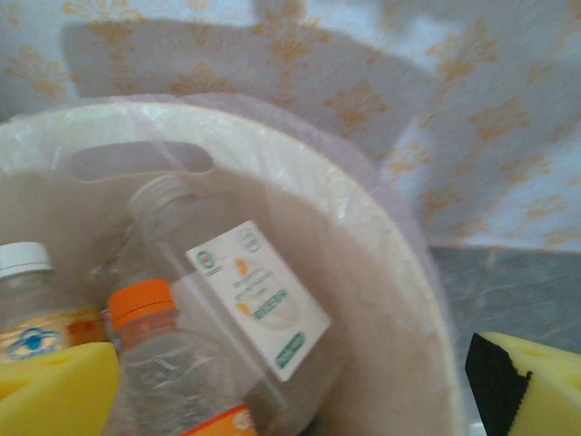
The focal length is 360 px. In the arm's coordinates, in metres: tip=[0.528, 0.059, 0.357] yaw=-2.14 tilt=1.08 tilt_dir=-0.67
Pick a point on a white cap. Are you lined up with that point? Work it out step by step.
White cap: at (21, 258)
Spot straight below the gripper: (259, 408)
Gap right in the picture ≈ -0.125 m
Gap up in the picture ≈ 0.062 m
Picture right, in the arm's axes = (cos(yaw), sin(yaw)) = (cos(-2.14), sin(-2.14)) = (-0.539, -0.842)
Picture up, in the arm's axes = (-sin(yaw), cos(yaw)) = (0.842, -0.539)
Move = gap right · picture right + gap up · picture up = -0.125 · (-0.539, -0.842) + 0.062 · (0.842, -0.539) = (0.120, 0.072) m
Target = tip + move = (0.528, 0.059) + (0.120, 0.072) = (0.648, 0.131) m
Distance to move = √(0.120² + 0.072²) = 0.140 m
Lined up (within 0.02 m)? 0.140 ≥ 0.02, so no
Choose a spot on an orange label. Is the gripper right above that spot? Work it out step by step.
Orange label: at (232, 422)
Spot straight below the gripper: (259, 408)
Gap right in the picture ≈ -0.013 m
Gap up in the picture ≈ -0.009 m
Picture right, in the arm's axes = (cos(yaw), sin(yaw)) = (cos(-2.14), sin(-2.14)) = (-0.539, -0.842)
Picture up, in the arm's axes = (-sin(yaw), cos(yaw)) = (0.842, -0.539)
Move = gap right · picture right + gap up · picture up = -0.013 · (-0.539, -0.842) + (-0.009) · (0.842, -0.539) = (-0.001, 0.016) m
Target = tip + move = (0.528, 0.059) + (-0.001, 0.016) = (0.527, 0.075) m
Distance to move = √((-0.001)² + 0.016²) = 0.016 m
Lined up (within 0.02 m)? 0.016 < 0.02, so yes
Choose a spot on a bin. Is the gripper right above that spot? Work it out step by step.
Bin: at (73, 163)
Spot straight below the gripper: (259, 408)
Gap right in the picture ≈ -0.118 m
Gap up in the picture ≈ 0.124 m
Picture right, in the arm's axes = (cos(yaw), sin(yaw)) = (cos(-2.14), sin(-2.14)) = (-0.539, -0.842)
Picture up, in the arm's axes = (-sin(yaw), cos(yaw)) = (0.842, -0.539)
Move = gap right · picture right + gap up · picture up = -0.118 · (-0.539, -0.842) + 0.124 · (0.842, -0.539) = (0.168, 0.033) m
Target = tip + move = (0.528, 0.059) + (0.168, 0.033) = (0.696, 0.092) m
Distance to move = √(0.168² + 0.033²) = 0.171 m
Lined up (within 0.02 m)? 0.171 ≥ 0.02, so no
